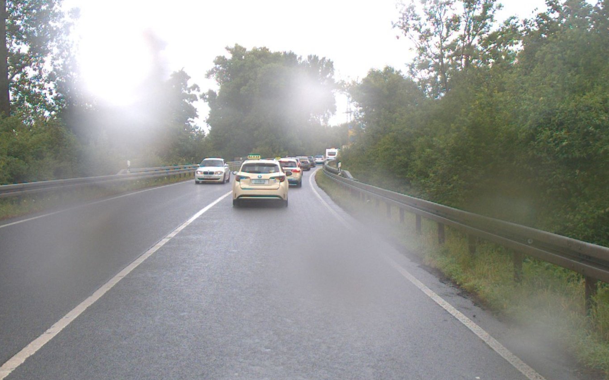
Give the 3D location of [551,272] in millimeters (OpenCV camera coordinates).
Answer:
(2901, 917, 8694)

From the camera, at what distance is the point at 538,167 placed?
36.7 ft

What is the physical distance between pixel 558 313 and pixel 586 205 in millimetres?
3437

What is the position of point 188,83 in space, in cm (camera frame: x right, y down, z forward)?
(-964, -840, 5967)

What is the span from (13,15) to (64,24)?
430 centimetres

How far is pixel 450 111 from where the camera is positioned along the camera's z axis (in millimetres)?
23633

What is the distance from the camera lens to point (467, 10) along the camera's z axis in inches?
1372

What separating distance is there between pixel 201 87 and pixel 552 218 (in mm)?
51914

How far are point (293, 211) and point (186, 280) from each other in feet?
39.8

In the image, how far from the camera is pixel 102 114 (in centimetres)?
4688

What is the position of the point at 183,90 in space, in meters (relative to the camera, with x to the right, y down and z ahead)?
(-10.11, -7.87, 59.96)

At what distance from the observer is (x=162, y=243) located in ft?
42.2

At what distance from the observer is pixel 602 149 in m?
9.83

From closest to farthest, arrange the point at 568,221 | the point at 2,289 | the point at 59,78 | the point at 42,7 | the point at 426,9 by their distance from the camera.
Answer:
1. the point at 2,289
2. the point at 568,221
3. the point at 426,9
4. the point at 42,7
5. the point at 59,78

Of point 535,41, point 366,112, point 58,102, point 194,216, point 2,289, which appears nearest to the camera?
point 2,289

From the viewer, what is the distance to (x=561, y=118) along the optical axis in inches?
431

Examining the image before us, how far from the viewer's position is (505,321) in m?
7.27

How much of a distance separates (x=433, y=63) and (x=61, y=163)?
19576 millimetres

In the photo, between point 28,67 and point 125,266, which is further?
point 28,67

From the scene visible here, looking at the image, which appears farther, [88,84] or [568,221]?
[88,84]

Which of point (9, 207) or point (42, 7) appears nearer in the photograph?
point (9, 207)

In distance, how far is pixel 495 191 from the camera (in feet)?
43.4

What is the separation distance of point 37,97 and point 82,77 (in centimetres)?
385
